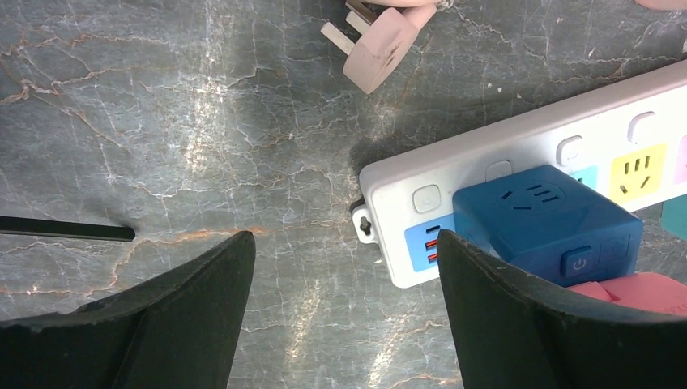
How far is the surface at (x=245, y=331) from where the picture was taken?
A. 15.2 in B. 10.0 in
B
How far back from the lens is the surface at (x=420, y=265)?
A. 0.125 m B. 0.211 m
B
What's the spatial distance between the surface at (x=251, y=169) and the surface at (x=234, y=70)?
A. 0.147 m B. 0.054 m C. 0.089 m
B
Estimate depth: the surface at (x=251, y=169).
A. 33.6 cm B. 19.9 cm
B
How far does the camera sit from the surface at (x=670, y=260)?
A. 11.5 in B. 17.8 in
A
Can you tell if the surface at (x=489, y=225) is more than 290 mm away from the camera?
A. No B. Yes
A
